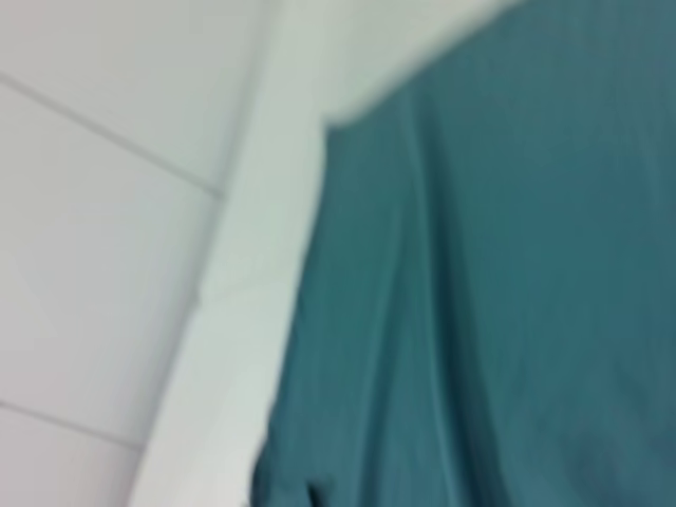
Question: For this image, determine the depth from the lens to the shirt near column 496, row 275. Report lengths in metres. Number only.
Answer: 0.388

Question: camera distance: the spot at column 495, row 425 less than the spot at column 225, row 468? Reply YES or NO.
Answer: YES

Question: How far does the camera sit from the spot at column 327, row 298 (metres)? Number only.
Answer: 0.541

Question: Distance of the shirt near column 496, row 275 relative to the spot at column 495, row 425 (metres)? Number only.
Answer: 0.091

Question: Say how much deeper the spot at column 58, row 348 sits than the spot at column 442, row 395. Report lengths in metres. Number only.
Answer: 0.453

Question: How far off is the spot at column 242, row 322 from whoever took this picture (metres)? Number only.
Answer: 0.691

